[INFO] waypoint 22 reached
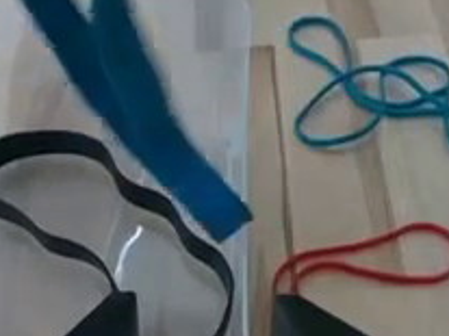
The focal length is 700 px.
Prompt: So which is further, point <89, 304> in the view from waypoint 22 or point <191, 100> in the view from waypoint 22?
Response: point <191, 100> in the view from waypoint 22

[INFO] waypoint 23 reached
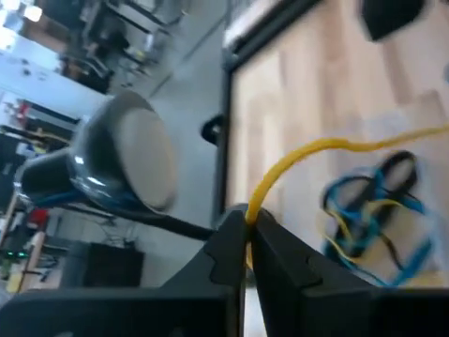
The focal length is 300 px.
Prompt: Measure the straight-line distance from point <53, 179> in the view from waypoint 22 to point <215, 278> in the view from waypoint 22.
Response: ~9.7cm

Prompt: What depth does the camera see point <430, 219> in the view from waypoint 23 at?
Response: ~29.0cm

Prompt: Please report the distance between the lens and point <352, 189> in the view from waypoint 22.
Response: ~32.2cm

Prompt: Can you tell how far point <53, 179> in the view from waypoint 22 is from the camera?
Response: ~33.2cm

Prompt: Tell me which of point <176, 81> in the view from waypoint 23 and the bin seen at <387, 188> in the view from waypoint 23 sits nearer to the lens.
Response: the bin seen at <387, 188> in the view from waypoint 23

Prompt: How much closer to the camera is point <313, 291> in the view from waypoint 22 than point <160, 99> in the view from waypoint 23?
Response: 344.4cm

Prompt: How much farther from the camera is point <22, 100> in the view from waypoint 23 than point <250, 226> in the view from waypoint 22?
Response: 392.7cm

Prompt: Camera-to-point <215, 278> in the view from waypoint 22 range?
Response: ~29.2cm

